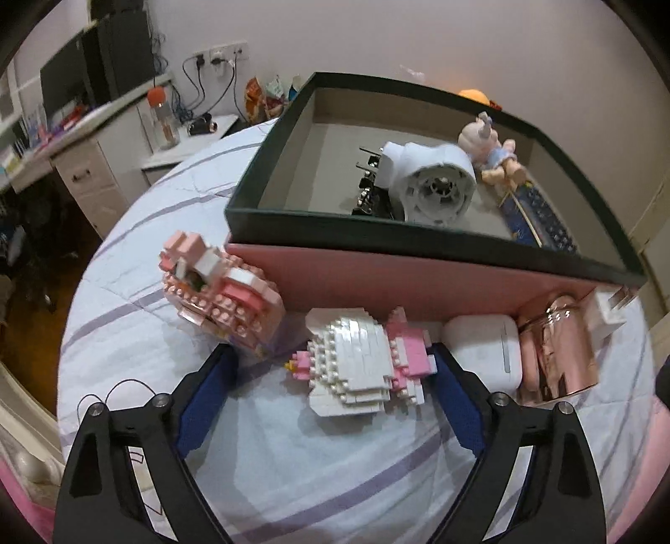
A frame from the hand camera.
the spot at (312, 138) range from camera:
214 millimeters
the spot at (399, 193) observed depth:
133 millimeters
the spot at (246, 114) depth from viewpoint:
930 millimeters
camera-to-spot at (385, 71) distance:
770 millimeters
